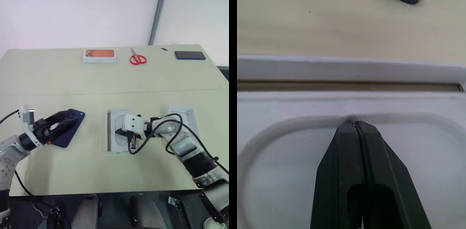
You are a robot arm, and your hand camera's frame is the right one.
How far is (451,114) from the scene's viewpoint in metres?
0.123

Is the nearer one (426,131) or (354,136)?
(354,136)

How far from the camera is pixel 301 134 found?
3.66 inches

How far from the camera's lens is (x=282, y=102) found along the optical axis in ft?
0.310

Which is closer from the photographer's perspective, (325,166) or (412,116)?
(325,166)

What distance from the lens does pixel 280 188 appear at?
80 mm

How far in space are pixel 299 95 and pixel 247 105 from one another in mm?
26

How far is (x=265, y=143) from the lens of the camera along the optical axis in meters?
0.086

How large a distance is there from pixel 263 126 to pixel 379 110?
0.061 m

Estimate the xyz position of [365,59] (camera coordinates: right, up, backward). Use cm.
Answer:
(0.7, 3.1, -10.6)

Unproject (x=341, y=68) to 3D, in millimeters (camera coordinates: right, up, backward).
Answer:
(-6, 26, -106)

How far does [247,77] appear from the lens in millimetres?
96

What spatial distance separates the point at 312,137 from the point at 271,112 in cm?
2.4

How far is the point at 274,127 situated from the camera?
0.289 ft

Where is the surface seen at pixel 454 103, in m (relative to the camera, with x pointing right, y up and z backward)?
(0.068, 0.007, -0.129)

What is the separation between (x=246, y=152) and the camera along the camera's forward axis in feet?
0.265

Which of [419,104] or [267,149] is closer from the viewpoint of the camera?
[267,149]

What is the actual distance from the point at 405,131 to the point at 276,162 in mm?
73

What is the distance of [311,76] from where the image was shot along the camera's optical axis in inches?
4.14

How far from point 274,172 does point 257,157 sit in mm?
11
